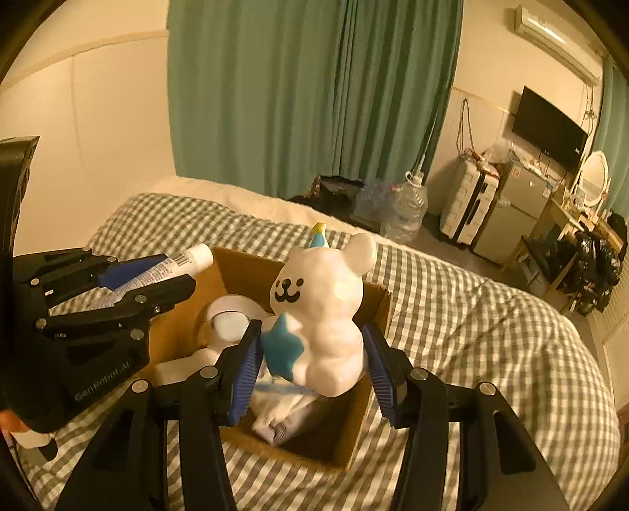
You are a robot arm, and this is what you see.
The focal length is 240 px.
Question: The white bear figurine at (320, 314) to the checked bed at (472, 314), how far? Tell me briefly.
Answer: My estimate is 33.1 cm.

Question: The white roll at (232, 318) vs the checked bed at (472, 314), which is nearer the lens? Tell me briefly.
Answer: That's the white roll.

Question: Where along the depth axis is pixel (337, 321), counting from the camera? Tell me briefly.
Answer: It's roughly 9.1 cm from the lens.

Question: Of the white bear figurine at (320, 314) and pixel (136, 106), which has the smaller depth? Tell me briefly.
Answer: The white bear figurine at (320, 314), I think.

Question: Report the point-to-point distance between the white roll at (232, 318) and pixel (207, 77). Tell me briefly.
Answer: Somewhere around 100.5 cm.

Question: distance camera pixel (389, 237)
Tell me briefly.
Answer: Looks like 161.4 cm.

